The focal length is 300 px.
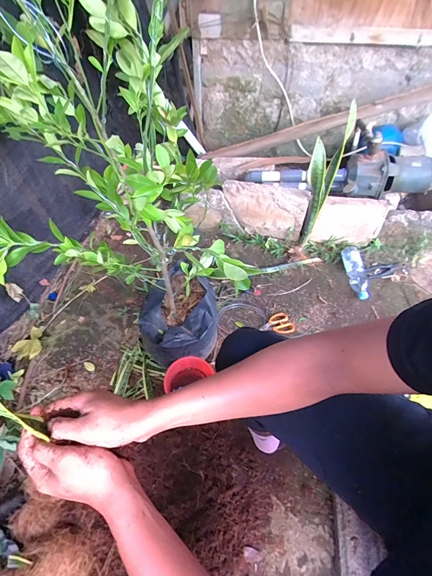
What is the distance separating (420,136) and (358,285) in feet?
2.415

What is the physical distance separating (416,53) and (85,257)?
148.4 cm

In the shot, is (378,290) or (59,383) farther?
(378,290)

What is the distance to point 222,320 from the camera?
3.596 feet

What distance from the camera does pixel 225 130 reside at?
5.632 feet

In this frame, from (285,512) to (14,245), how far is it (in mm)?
896

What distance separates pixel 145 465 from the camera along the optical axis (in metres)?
0.821

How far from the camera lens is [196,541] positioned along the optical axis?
70.3 centimetres

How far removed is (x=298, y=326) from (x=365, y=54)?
1197 millimetres

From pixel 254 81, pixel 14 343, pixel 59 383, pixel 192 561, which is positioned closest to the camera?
pixel 192 561

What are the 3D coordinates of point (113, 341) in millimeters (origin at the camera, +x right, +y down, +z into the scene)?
(-364, 190, 1059)

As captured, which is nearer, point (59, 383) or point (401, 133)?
point (59, 383)

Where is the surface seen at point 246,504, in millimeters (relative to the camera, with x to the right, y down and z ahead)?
(80, 564, 777)

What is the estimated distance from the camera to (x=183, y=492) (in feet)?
2.507

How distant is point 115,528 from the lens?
318mm

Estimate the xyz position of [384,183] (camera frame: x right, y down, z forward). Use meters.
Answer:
(0.679, -0.419, 1.200)

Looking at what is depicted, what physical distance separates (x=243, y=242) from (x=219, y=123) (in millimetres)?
791

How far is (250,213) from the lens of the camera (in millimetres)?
1327

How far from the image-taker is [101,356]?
3.384 ft

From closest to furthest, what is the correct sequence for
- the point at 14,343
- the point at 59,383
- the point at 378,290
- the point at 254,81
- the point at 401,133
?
the point at 59,383
the point at 14,343
the point at 378,290
the point at 401,133
the point at 254,81

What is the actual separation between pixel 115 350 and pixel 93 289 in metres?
0.315

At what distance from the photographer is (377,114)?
4.215ft

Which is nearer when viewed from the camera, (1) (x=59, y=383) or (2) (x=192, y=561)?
(2) (x=192, y=561)
